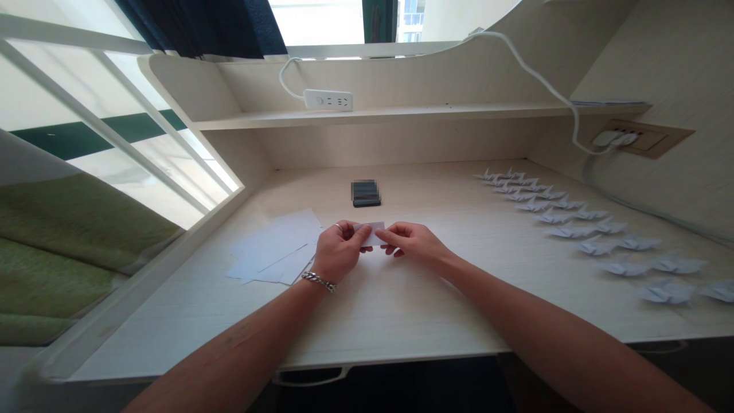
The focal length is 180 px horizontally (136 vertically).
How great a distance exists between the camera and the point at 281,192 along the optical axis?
21.17 inches

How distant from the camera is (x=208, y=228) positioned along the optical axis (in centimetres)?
37.7

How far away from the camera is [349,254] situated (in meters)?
0.244

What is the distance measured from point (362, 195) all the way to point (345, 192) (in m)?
0.059

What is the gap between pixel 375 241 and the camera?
0.954 ft

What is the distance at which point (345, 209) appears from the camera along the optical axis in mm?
456

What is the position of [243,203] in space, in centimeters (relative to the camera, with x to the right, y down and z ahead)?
(-35.4, -1.4, 48.9)

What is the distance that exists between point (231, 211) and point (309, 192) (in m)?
0.197

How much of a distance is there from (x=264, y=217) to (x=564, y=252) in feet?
2.056

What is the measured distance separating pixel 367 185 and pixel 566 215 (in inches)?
18.82

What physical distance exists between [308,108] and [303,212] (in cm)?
33.9

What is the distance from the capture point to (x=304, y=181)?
1.957 ft

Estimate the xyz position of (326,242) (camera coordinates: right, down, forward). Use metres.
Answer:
(-0.068, 0.066, 0.256)

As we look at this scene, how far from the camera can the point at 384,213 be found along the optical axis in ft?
1.445

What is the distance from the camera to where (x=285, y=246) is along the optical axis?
13.93 inches

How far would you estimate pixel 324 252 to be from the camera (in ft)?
0.811

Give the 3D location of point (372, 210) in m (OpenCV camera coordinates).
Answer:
(-0.006, 0.010, 0.450)
